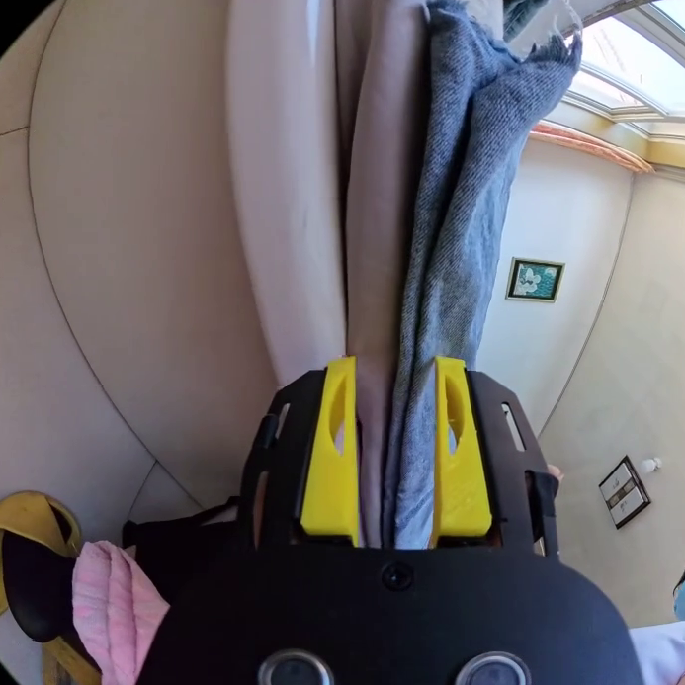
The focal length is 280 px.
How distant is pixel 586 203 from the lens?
5.444 ft

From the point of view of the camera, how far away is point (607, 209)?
1.611 m

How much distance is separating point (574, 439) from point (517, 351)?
4.750ft

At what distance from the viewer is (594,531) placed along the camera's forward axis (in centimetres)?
174.4

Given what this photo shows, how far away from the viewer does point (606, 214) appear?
1640 mm

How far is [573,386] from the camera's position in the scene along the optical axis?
260.9 centimetres

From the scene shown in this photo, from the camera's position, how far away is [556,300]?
2256 mm

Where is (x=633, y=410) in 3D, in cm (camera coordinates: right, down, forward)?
(271.2, 59.7, 159.2)

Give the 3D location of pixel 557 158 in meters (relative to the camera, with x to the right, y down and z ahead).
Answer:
(1.693, -1.600, 1.545)

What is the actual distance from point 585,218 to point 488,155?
2783 millimetres

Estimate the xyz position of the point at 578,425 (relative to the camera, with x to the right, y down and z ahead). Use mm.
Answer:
(2836, 976, 2440)

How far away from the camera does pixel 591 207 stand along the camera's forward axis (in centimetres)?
166.1

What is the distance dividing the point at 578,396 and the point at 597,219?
207.7cm

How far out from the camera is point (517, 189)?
176.2 cm

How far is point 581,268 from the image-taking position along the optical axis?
6.574 feet
